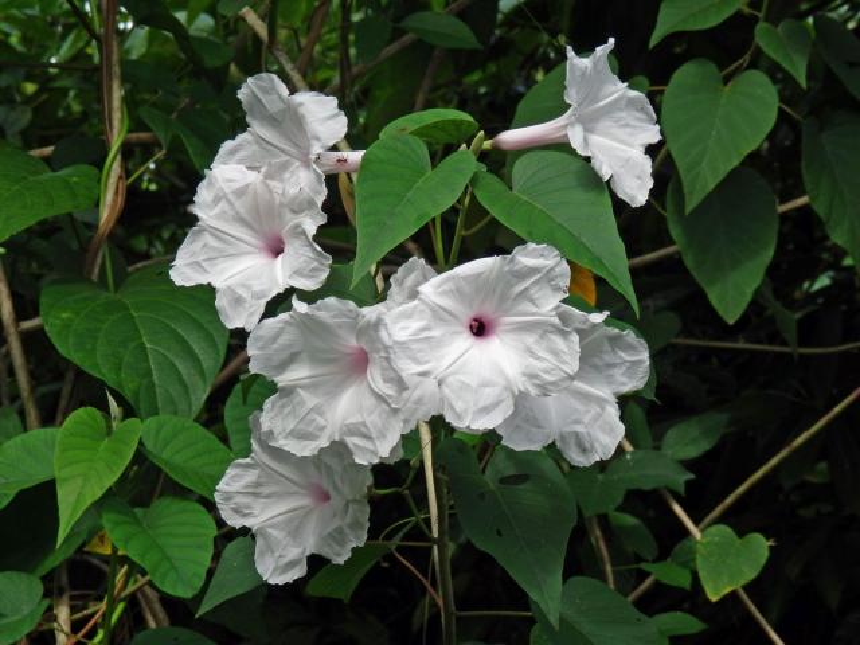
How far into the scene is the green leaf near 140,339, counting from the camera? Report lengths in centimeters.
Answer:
74.3
